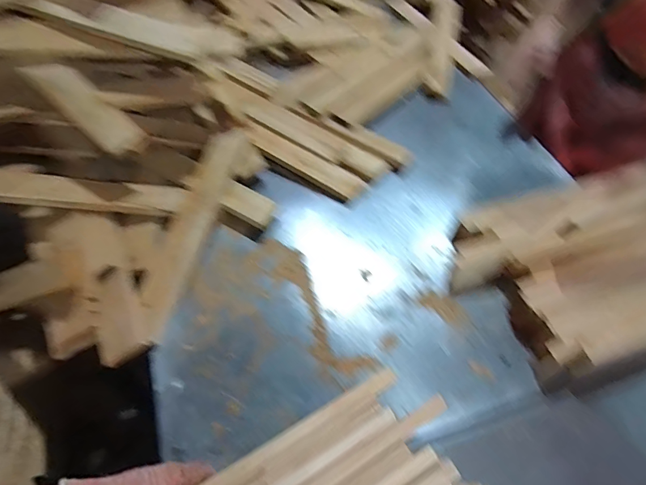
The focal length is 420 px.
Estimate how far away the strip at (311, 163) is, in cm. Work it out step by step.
Edges: (245, 129), (362, 192)
Physical span: about 30.5 cm
Span in the image = sqrt((362 - 245)^2 + (192 - 129)^2) = 133 px
Depth = focal length * physical span / span in the image = 420 * 30.5 / 133 = 96.3 cm
